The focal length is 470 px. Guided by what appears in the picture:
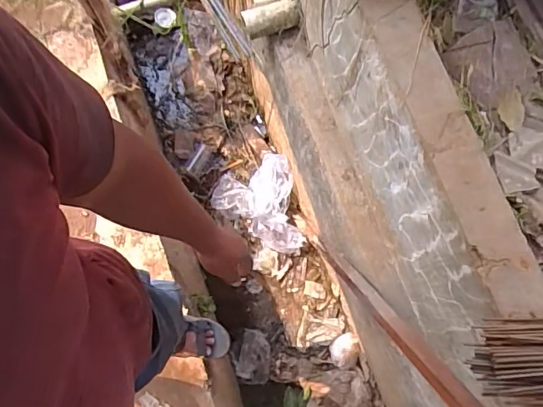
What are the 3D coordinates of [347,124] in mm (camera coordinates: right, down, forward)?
(233, -243, 1435)

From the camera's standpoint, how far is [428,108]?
1021 mm

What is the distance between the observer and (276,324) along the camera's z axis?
1876 millimetres

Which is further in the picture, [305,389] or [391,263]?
[305,389]

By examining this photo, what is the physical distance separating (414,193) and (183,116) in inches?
50.60

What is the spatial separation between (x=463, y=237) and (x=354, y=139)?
53.2cm

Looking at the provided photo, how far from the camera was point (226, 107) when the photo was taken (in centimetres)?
214.4

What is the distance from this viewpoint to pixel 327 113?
1.53 meters

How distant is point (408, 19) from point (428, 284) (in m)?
0.67

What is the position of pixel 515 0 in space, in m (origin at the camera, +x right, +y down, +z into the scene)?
(0.616, -0.514, 1.188)

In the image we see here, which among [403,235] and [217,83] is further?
[217,83]

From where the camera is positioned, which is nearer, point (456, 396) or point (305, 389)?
point (456, 396)

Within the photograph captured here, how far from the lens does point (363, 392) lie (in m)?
1.74

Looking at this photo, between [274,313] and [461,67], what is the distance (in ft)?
3.85

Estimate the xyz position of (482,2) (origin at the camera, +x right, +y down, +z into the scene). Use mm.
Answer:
(524, -498, 1164)

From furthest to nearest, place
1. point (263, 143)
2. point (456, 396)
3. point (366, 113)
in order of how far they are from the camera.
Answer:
point (263, 143)
point (366, 113)
point (456, 396)

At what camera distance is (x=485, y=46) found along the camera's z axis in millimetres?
1132

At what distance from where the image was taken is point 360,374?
5.806 feet

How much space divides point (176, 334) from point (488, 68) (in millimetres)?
932

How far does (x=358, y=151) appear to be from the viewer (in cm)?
143.7

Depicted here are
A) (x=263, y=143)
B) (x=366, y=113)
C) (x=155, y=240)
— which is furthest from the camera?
(x=263, y=143)

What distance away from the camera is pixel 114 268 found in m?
0.61

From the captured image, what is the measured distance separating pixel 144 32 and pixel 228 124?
24.37 inches
